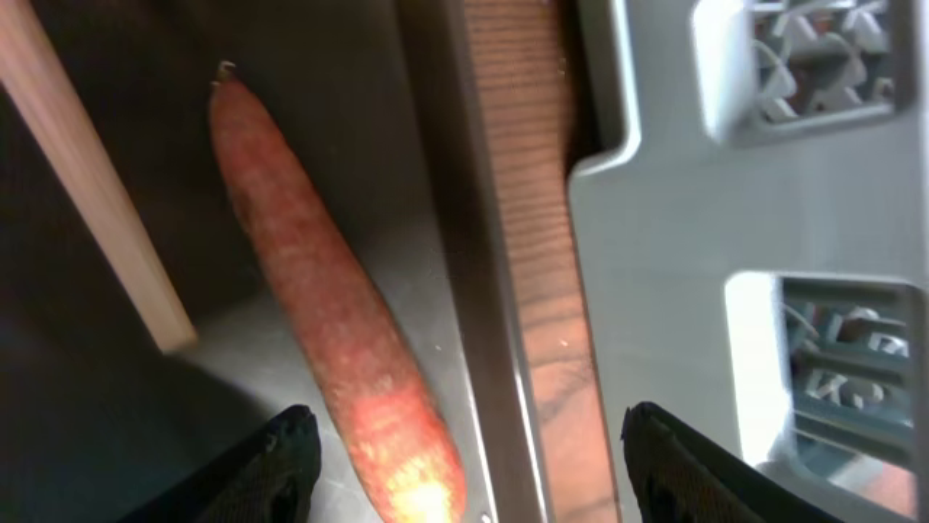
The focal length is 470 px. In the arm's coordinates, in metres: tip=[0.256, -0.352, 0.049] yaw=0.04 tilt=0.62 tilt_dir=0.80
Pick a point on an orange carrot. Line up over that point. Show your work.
Orange carrot: pixel (392, 427)
Going straight down, the gripper lands at: (411, 388)
Error right in the picture ~ -0.005 m
Error up in the picture ~ -0.010 m
Picture right, in the arm's axes = (cos(yaw), sin(yaw)) = (cos(0.04), sin(0.04)) = (0.999, 0.040)
Picture up, in the arm's axes = (-sin(yaw), cos(yaw)) = (-0.040, 0.999)
Move = error right * picture right + error up * picture up = -0.005 * (0.999, 0.040) + (-0.010) * (-0.040, 0.999) = (-0.005, -0.010) m
Target = tip + move = (0.256, -0.352) + (-0.005, -0.010) = (0.251, -0.362) m
Distance to move = sqrt((-0.005)**2 + (-0.010)**2) = 0.011 m
Lined up before moving (within 0.02 m)? 0.011 < 0.02, so yes
